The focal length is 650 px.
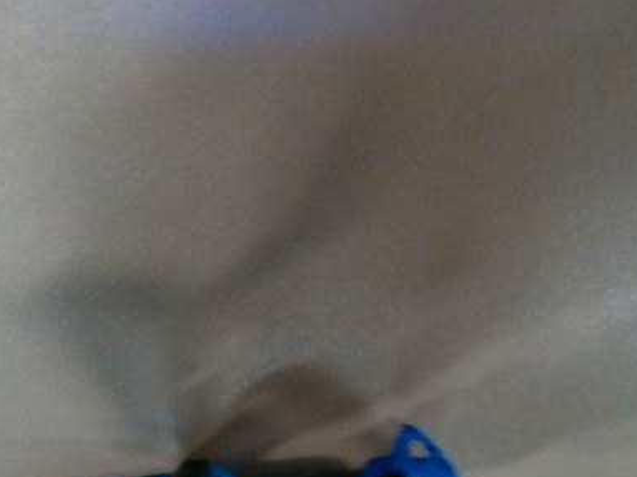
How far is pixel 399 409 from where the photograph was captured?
135mm

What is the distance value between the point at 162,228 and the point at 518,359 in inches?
2.82

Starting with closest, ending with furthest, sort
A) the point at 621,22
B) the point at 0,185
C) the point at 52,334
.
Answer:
the point at 621,22
the point at 0,185
the point at 52,334

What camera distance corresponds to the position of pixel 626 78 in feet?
0.29

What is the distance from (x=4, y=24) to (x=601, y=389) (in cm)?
12.3

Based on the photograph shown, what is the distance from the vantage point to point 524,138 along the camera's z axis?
9.4cm

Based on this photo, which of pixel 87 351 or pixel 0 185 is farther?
pixel 87 351

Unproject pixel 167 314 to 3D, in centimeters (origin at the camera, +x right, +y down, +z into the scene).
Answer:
(-2.8, 1.4, 11.9)

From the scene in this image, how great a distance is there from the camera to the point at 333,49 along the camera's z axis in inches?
3.41

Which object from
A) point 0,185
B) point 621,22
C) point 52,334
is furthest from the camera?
point 52,334

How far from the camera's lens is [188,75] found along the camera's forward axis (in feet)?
0.29

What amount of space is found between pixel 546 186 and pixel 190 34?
5.7cm

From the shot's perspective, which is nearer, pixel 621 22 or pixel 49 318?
pixel 621 22

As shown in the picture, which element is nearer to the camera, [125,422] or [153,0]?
[153,0]

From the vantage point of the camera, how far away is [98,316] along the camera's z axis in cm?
12.0

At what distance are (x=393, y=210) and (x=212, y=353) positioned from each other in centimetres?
4.8

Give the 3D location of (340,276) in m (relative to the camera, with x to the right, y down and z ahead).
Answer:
(0.004, 0.007, 0.112)

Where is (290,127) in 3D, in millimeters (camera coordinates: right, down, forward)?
(-4, -16, 94)

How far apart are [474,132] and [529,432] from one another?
78 mm

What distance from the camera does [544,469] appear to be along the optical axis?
5.81 inches

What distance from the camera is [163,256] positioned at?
0.11 m

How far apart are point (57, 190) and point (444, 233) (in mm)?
62

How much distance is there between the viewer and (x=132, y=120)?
95 mm
